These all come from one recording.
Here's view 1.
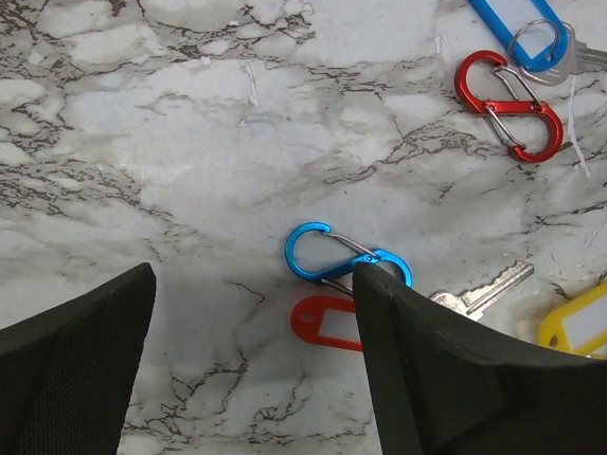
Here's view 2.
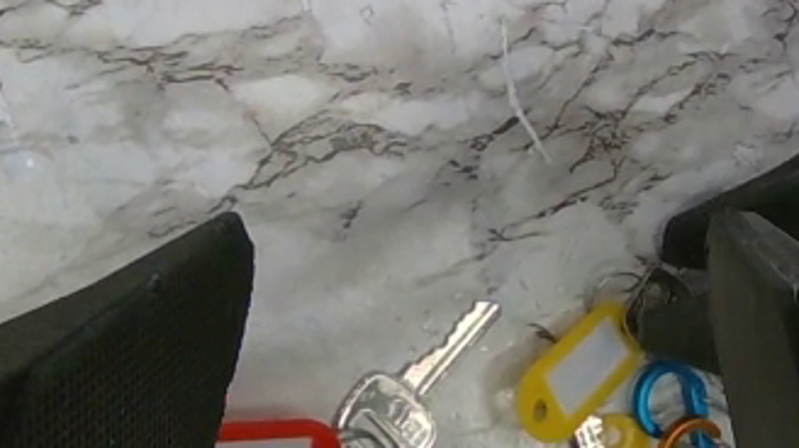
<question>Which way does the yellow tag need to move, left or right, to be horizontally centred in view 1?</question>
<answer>Left</answer>
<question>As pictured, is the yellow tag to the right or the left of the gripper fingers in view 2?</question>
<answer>Right</answer>
